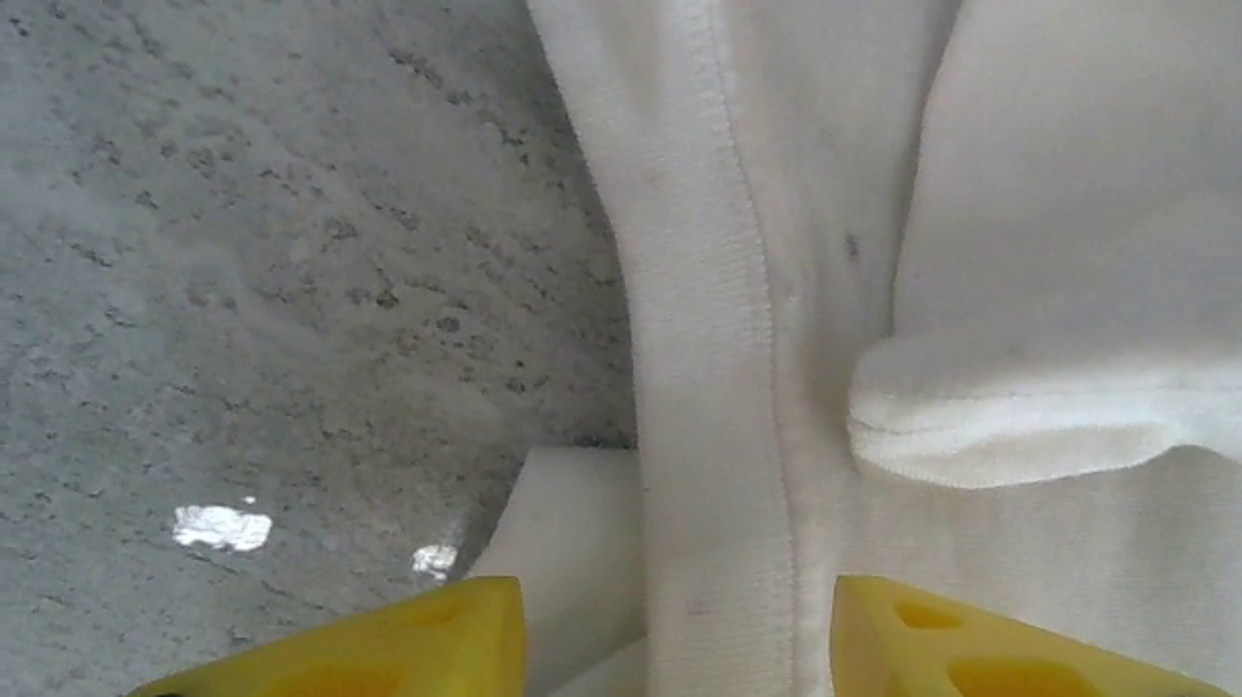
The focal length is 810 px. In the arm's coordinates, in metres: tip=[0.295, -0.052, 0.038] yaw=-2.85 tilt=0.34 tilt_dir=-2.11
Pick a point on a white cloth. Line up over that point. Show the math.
White cloth: pixel (939, 111)
Going straight down, the gripper lands at: (650, 561)
Offset right in the image ≈ 0.044 m
Offset up in the image ≈ 0.058 m
Image right, in the arm's axes = (cos(yaw), sin(yaw)) = (cos(-2.85), sin(-2.85)) = (-0.958, -0.287)
Image up, in the arm's axes = (-sin(yaw), cos(yaw)) = (0.287, -0.958)
Move = offset right · image right + offset up · image up = 0.044 · (-0.958, -0.287) + 0.058 · (0.287, -0.958) = (-0.026, -0.068) m
Target = tip + move = (0.295, -0.052) + (-0.026, -0.068) = (0.269, -0.120) m
Length of the move = √((-0.026)² + (-0.068)²) = 0.073 m
Lined up to begin with (within 0.02 m)? 0.073 ≥ 0.02, so no
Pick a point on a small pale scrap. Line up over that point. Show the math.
Small pale scrap: pixel (220, 527)
Going straight down, the gripper lands at: (650, 561)
Offset right in the image ≈ -0.055 m
Offset up in the image ≈ 0.006 m
Image right, in the arm's axes = (cos(yaw), sin(yaw)) = (cos(-2.85), sin(-2.85)) = (-0.958, -0.287)
Image up, in the arm's axes = (-sin(yaw), cos(yaw)) = (0.287, -0.958)
Move = offset right · image right + offset up · image up = -0.055 · (-0.958, -0.287) + 0.006 · (0.287, -0.958) = (0.054, 0.010) m
Target = tip + move = (0.295, -0.052) + (0.054, 0.010) = (0.349, -0.042) m
Length of the move = √(0.054² + 0.010²) = 0.055 m
Lined up to begin with (within 0.02 m)? 0.055 ≥ 0.02, so no
